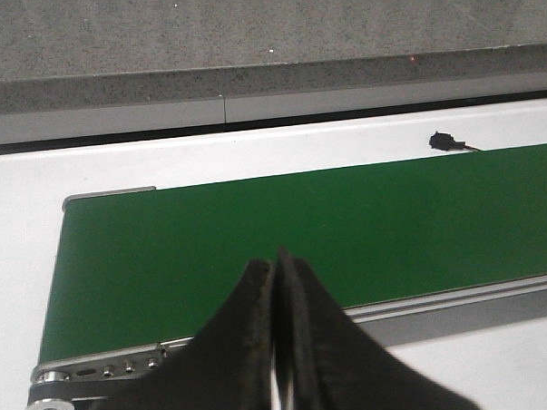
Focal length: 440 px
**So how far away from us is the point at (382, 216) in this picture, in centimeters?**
Roughly 38.9 centimeters.

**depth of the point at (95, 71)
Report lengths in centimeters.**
Roughly 49.3 centimeters.

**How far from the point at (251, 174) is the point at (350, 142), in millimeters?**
Roughly 142 millimeters.

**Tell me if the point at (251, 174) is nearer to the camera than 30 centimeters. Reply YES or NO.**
NO.

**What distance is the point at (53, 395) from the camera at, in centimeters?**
Roughly 27.6 centimeters.

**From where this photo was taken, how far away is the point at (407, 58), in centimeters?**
Roughly 55.2 centimeters.

